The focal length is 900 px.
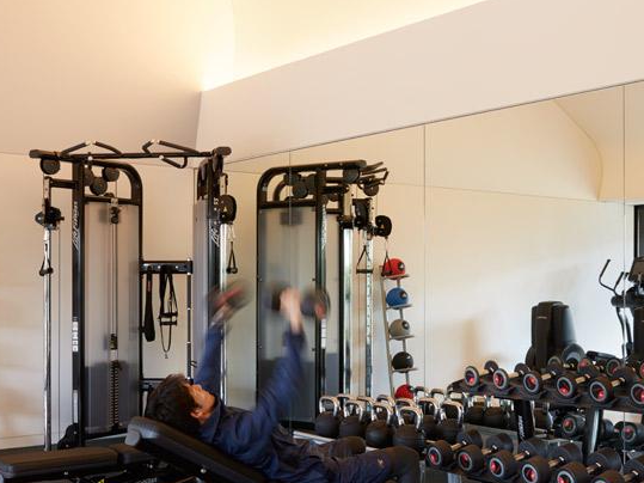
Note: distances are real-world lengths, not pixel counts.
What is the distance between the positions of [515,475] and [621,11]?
6.76 ft

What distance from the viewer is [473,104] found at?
465 cm

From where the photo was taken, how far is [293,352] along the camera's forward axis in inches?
122

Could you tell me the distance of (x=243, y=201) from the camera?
21.5 feet

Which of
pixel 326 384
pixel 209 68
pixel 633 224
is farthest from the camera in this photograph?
pixel 209 68

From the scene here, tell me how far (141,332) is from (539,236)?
10.3 feet

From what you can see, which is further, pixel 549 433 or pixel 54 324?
pixel 54 324

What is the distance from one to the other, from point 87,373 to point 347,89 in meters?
2.51

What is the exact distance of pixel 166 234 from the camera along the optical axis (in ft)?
23.0

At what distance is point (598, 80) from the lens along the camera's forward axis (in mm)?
3975

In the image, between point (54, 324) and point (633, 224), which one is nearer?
point (633, 224)

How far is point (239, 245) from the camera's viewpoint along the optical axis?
6.52 metres

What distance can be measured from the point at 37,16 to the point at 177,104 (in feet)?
3.79

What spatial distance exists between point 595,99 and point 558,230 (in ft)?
2.08

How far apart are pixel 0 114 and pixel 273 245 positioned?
1993 millimetres

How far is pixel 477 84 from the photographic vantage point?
4630mm

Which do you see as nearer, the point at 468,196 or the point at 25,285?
the point at 468,196

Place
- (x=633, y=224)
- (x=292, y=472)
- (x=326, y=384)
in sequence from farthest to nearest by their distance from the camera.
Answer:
(x=326, y=384) > (x=633, y=224) > (x=292, y=472)

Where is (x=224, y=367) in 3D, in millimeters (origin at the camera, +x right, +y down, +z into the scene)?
(-695, 903, 6493)

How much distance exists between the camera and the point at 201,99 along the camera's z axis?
7.01m

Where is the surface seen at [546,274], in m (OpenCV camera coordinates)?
(1.07, 0.16, 4.21)

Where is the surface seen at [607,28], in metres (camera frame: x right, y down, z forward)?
(1.27, -0.95, 3.94)

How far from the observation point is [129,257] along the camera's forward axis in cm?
634
